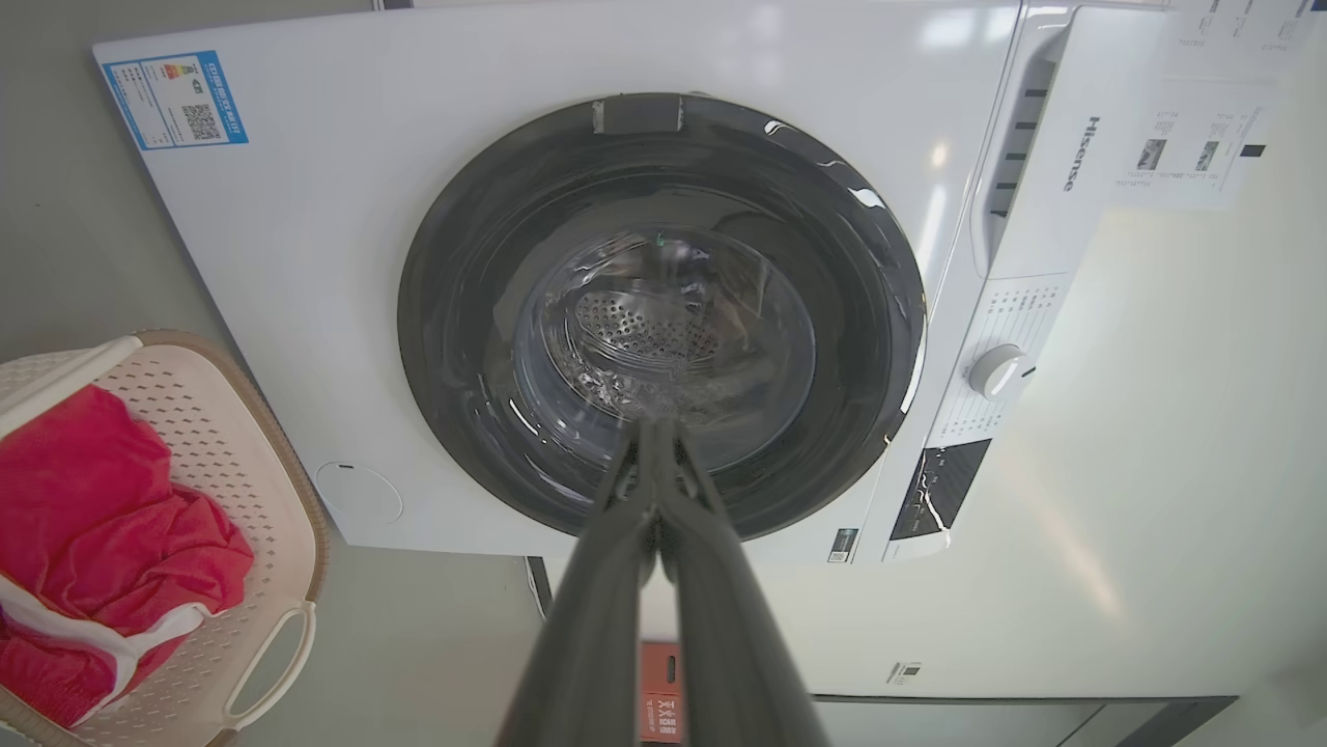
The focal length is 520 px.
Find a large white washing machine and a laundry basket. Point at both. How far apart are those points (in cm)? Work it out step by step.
Large white washing machine: pixel (560, 219), depth ≈ 45.9 cm
Laundry basket: pixel (168, 371), depth ≈ 40.5 cm
Difference across the image ≈ 34.2 cm
Depth difference = 45.9 − 40.5 = 5.4 cm
Straight-line distance = √(difference across the image² + depth difference²) = √(34.2² + 5.4²) = 34.6 cm
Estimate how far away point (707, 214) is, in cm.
45.4
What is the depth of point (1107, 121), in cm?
44.7
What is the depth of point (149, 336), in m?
0.35
